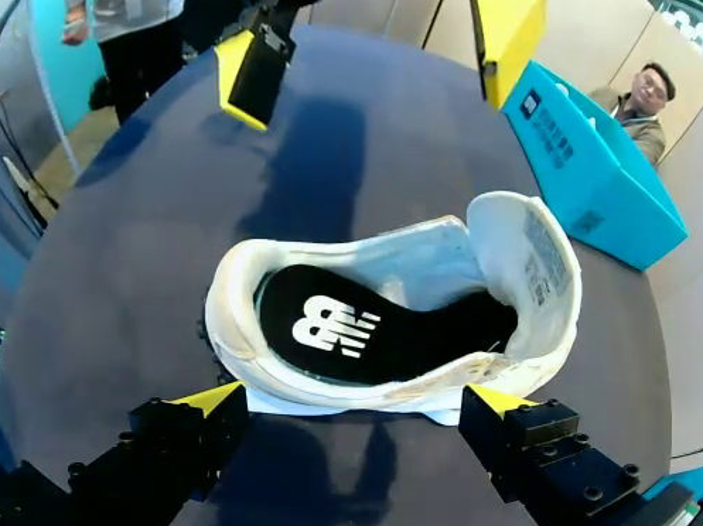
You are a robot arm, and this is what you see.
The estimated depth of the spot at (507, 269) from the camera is 13.5 cm.
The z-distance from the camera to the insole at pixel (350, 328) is 15.9 cm.
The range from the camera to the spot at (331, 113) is 37.2 cm.
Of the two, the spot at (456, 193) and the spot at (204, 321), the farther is the spot at (456, 193).
